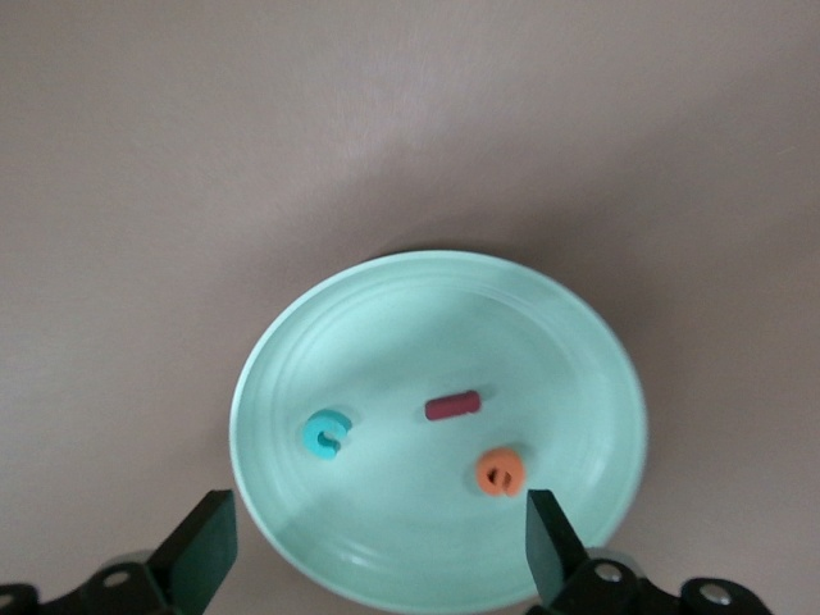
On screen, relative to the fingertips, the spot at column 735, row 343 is higher.
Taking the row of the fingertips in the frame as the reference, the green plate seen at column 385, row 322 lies above it.
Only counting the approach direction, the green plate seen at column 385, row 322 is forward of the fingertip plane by 78 millimetres.
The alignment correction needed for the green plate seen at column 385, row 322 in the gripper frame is 4 millimetres to the left and 51 millimetres up.
